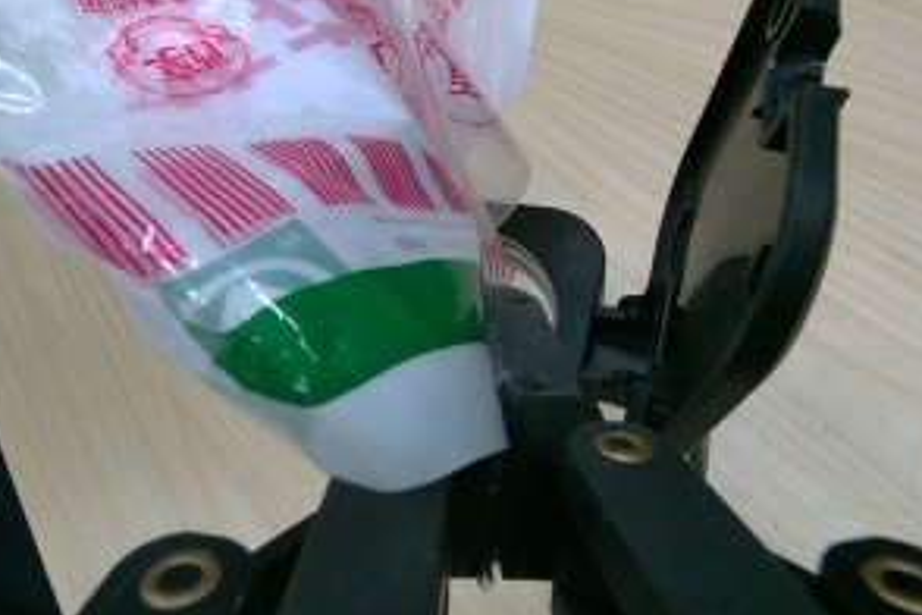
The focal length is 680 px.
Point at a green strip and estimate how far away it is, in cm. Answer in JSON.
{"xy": [346, 327], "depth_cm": 6.8}
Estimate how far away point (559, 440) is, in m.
0.077
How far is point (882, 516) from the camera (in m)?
0.194
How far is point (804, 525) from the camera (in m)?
0.197
